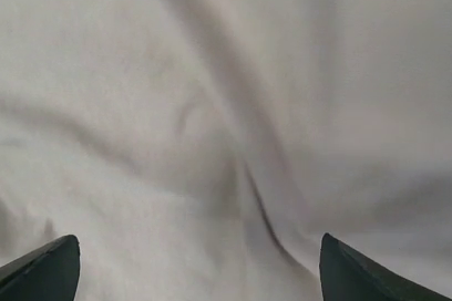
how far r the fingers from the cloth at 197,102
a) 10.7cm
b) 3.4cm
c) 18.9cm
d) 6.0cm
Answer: d
